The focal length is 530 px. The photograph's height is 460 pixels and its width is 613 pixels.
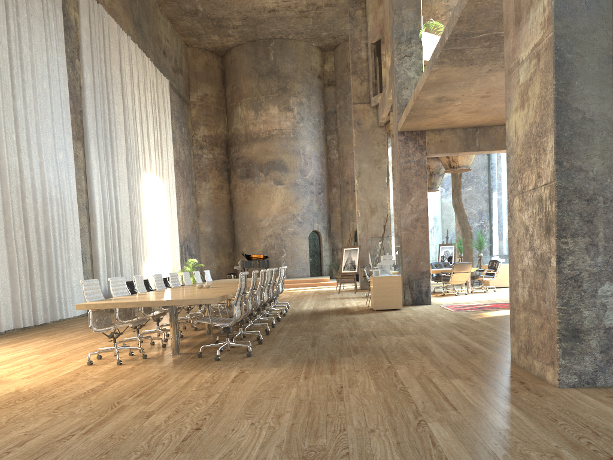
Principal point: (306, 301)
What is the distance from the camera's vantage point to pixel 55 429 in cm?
378

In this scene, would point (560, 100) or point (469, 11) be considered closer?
point (560, 100)

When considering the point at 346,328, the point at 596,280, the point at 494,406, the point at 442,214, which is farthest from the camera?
the point at 442,214

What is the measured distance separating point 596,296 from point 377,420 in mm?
2058

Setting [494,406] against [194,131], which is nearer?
[494,406]

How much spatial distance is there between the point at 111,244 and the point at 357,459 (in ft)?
44.5

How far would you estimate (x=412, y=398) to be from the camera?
412 centimetres

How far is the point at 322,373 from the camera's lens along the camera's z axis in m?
5.20

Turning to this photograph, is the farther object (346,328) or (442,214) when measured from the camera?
(442,214)

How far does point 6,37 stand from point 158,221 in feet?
29.9

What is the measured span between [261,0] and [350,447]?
72.4 feet

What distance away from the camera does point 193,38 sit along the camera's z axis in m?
24.1

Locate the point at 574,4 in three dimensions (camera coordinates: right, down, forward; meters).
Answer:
(2.03, -2.24, 3.98)

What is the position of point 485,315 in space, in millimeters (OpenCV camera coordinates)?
(3149, 259, 9241)

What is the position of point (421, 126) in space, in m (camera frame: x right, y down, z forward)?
(2.44, -3.72, 11.22)

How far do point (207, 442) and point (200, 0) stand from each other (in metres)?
21.8

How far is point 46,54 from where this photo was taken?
470 inches

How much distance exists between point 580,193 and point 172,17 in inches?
884

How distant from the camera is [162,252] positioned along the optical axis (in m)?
19.5

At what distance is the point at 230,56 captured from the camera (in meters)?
25.6

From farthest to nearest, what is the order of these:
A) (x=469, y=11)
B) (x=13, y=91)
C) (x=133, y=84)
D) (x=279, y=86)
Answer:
(x=279, y=86)
(x=133, y=84)
(x=13, y=91)
(x=469, y=11)

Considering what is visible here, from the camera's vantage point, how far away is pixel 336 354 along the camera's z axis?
6.22m

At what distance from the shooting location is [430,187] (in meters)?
20.6
